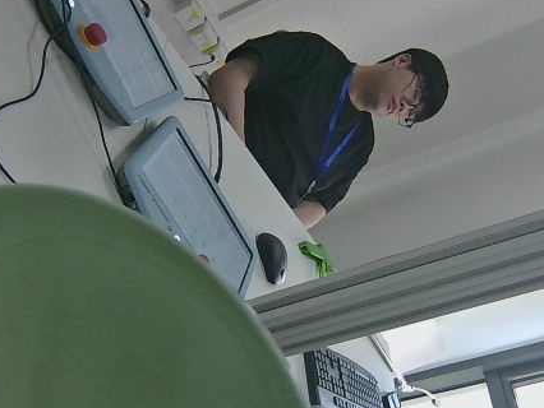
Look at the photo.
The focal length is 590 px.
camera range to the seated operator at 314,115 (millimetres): 1576
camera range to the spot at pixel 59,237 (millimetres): 218
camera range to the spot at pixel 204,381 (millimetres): 219
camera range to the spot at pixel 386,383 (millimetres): 1701
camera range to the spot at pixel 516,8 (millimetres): 2376
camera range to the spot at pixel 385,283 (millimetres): 462
